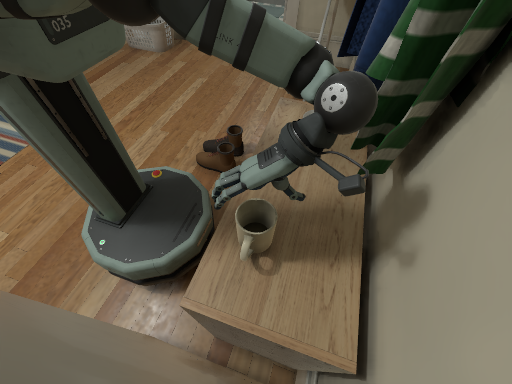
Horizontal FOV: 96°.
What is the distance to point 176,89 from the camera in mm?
2014

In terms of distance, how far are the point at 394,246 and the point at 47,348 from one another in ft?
1.576

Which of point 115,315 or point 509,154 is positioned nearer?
point 509,154

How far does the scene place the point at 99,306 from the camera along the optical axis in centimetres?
97.3

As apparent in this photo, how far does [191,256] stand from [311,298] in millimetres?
640

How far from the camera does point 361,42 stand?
1.879 feet

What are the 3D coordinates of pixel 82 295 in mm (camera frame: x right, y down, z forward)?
(-752, 448, 997)

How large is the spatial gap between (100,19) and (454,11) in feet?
1.937

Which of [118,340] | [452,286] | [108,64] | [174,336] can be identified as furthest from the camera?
[108,64]

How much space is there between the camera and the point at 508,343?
7.51 inches

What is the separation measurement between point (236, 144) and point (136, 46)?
1982 mm

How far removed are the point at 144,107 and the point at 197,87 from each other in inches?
19.44

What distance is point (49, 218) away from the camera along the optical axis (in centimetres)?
121.6

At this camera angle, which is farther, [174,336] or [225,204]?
[225,204]

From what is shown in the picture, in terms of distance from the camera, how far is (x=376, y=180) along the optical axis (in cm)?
63.0

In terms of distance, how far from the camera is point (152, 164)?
1.471 meters

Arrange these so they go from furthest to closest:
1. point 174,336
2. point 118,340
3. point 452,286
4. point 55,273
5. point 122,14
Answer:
point 55,273 > point 174,336 > point 118,340 > point 452,286 > point 122,14

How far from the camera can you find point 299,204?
0.567m

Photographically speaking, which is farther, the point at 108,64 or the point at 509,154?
the point at 108,64

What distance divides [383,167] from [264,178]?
290 millimetres

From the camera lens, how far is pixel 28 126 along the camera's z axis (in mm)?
554

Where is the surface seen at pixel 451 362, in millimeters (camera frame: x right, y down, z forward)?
(203, 177, 239)

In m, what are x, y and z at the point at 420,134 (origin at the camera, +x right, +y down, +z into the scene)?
(0.321, -0.112, 0.449)
